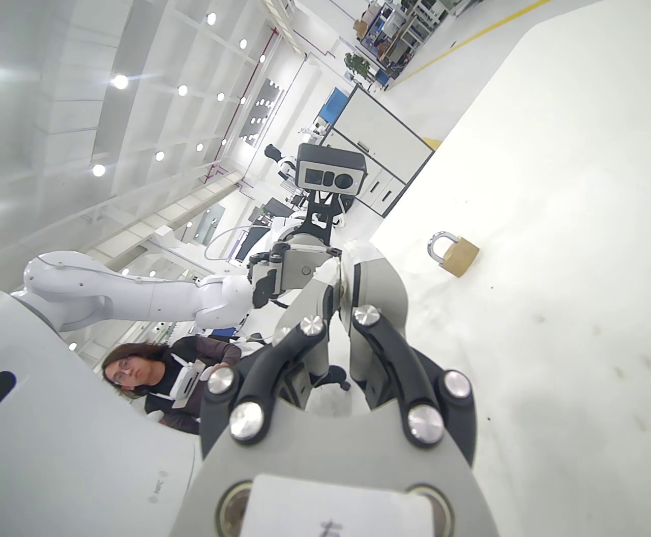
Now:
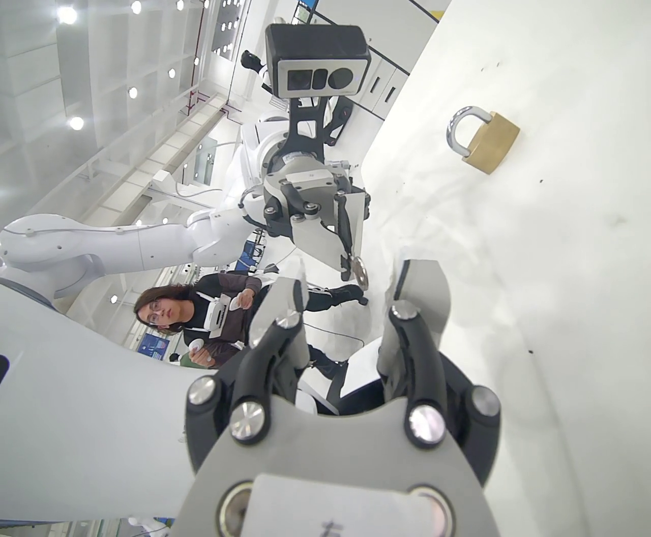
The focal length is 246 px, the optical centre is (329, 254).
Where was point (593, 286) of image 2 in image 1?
[529, 366]
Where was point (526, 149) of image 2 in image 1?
[483, 263]
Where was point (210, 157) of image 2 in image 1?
[215, 222]
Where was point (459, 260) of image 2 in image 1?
[436, 342]
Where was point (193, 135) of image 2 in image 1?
[204, 200]
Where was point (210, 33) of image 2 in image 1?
[241, 123]
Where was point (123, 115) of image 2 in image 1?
[144, 172]
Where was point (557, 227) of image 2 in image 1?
[504, 321]
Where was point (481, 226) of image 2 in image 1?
[452, 316]
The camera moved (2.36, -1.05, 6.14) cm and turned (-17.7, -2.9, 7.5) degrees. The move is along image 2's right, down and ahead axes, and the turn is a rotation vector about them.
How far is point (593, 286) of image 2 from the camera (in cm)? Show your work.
In image 1: (529, 366)
Lens distortion: too large to triangulate
Depth by eye ≈ 13.2 cm
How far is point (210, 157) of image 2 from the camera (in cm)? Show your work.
In image 1: (215, 222)
Lens distortion: small
With the camera's turn undone = (215, 222) rotated by (17.7, 2.9, -7.5) degrees = (213, 157)
Disparity in x = 213 − 210 = 3 px, too small to triangulate
Depth by eye ≈ 526.2 cm
